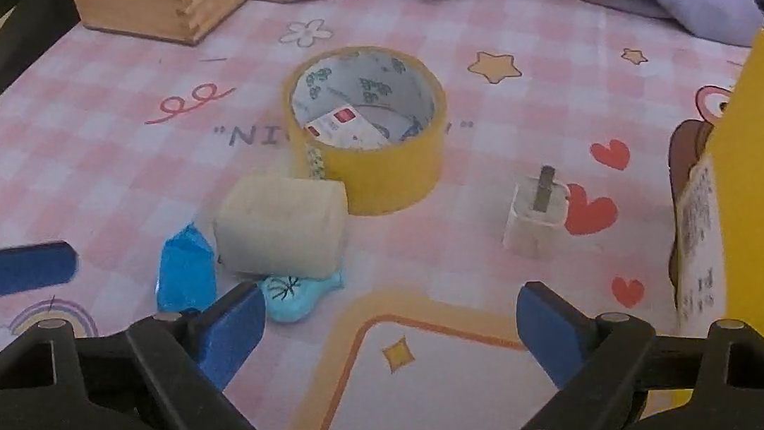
Q: Which way could the white plug adapter slide in the image and risk hitting the pale sponge block seen at (282, 227), left or right?
A: left
Q: After a horizontal flip of this frame, like a selfie preview, where would the crumpled blue wrapper appear: left or right?
A: right
Q: In image terms, which way, right or left, should the gripper shift to go from the yellow tape roll over to the white plug adapter?
A: right
Q: If you convert top-origin pixel y to y-up coordinates using y' = height - y, which has the smaller y', the yellow tape roll or the pale sponge block seen at (282, 227)?
A: the pale sponge block
Q: Were the wrist camera rolled upside down about its lens axis, would the yellow tape roll show up to the left or right of the crumpled blue wrapper?
A: left
